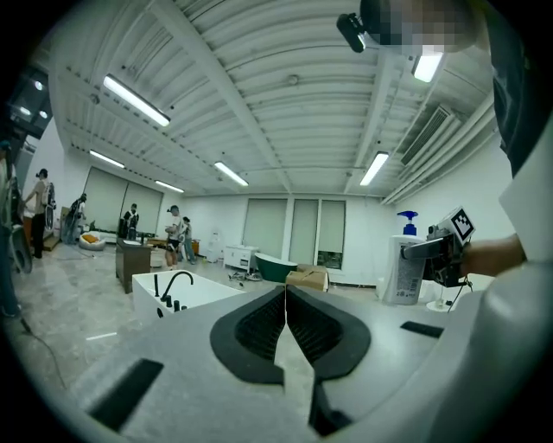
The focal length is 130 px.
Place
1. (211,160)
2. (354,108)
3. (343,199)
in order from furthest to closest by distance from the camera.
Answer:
(343,199)
(211,160)
(354,108)

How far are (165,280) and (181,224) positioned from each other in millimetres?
1859

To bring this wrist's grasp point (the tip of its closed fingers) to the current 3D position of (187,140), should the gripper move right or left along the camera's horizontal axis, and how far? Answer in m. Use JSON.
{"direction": "left", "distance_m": 1.939}

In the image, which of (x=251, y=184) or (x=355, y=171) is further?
(x=251, y=184)

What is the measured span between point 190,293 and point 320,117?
8.735ft

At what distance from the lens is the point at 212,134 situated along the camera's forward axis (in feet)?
6.58

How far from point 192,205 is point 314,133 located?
230.96 inches

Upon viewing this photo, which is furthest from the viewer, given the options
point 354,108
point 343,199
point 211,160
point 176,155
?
point 343,199

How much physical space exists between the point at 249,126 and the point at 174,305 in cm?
223.1

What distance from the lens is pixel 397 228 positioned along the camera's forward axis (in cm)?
322.7

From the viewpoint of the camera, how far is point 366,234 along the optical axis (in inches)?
137.86

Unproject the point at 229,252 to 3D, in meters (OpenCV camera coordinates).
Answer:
(-1.666, 0.974, 4.012)

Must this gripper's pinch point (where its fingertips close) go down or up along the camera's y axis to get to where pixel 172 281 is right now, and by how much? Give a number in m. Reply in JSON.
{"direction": "down", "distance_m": 0.421}

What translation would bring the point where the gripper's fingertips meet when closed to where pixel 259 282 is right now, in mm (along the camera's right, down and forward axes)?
(-559, 1509, 3075)

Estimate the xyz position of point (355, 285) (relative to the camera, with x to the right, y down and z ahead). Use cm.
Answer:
(222.2, 190.5, 337.2)

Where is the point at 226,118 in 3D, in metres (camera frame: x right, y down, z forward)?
(-0.854, -1.630, 1.665)

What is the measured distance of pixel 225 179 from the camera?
3828mm

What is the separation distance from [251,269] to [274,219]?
1811 mm

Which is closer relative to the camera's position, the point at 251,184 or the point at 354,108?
the point at 354,108

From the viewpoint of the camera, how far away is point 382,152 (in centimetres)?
156.7

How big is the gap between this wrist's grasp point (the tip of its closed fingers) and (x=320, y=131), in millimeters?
2326

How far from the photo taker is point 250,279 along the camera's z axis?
10.676 ft

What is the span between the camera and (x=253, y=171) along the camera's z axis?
3098mm

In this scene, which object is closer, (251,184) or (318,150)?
(318,150)

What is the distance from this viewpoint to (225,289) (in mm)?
1291

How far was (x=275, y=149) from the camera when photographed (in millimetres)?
2415

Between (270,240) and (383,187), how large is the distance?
386.0cm
